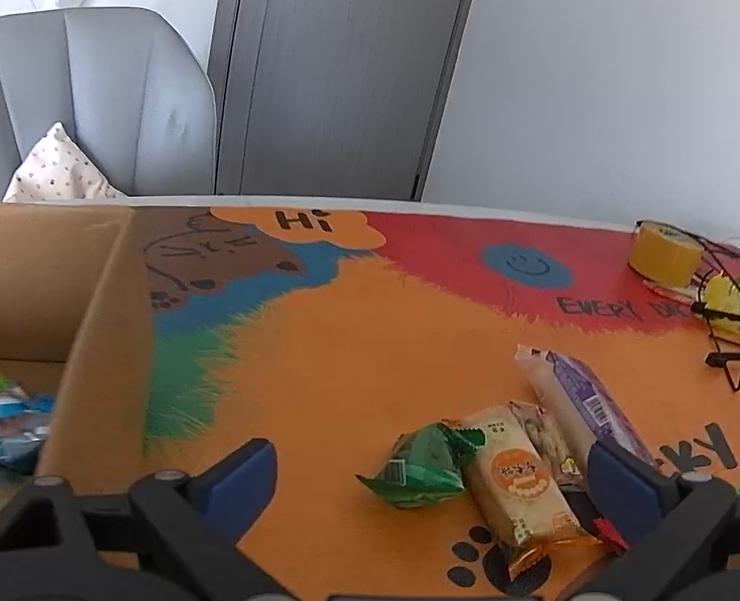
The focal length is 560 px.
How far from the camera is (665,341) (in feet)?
1.494

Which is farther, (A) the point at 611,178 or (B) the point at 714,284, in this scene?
(A) the point at 611,178

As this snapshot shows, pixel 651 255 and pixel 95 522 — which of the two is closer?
pixel 95 522

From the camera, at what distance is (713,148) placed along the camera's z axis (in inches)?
35.14

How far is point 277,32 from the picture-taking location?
1.723 m

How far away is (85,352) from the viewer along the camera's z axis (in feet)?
0.545

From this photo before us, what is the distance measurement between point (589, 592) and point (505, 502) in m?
0.196

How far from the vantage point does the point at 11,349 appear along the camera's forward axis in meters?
0.278

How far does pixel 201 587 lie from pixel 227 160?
1997mm

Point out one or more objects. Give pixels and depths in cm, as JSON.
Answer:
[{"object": "cardboard box", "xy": [91, 340], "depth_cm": 17.4}, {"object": "desk", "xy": [367, 325], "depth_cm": 39.6}]

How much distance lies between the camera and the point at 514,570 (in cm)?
22.6

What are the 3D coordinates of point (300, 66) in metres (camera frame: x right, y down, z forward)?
(-0.256, -0.812, 1.813)

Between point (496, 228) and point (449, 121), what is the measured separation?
4.912 feet

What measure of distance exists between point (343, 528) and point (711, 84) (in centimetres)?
106.7

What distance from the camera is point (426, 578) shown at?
228 millimetres

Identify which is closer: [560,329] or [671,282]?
[560,329]

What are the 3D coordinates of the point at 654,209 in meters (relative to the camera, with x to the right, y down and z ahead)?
(0.592, -0.197, 1.052)

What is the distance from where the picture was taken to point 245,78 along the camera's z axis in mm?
1781
